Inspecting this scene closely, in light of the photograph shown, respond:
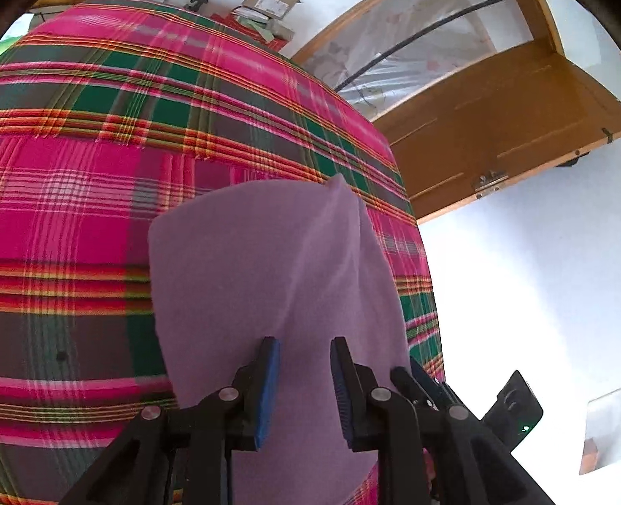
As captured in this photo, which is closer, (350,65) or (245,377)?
(245,377)

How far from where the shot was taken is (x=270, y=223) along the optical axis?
0.151 meters

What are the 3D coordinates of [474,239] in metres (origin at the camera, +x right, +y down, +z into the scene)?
(0.903, -0.091, 1.227)

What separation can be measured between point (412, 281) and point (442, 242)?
1138 millimetres

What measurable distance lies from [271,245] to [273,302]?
3.2 cm

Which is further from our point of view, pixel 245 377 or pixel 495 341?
pixel 495 341

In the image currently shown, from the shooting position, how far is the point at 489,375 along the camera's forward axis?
1.041 meters

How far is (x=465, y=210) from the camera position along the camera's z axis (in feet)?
4.202

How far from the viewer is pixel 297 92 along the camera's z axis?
1.227 ft

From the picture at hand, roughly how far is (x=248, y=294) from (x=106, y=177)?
0.436 ft

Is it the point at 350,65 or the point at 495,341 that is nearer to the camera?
the point at 495,341

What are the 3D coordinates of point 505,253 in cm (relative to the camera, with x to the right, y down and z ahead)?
(102.7, -2.4, 108.9)

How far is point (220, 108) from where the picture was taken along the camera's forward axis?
23.4 centimetres

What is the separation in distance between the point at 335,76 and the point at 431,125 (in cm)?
71.2

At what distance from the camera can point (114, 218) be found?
0.435 ft

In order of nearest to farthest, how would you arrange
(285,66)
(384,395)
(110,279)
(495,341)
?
(384,395) < (110,279) < (285,66) < (495,341)

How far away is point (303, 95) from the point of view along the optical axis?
1.256 ft

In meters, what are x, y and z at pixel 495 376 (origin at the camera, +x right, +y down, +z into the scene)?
(1.002, 0.631, 1.017)

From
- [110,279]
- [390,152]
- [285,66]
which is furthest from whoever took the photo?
[390,152]

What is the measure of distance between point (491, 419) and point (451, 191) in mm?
1102

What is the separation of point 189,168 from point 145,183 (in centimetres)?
4.0

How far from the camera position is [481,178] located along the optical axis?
931 millimetres

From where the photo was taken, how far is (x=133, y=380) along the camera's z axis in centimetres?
10.8
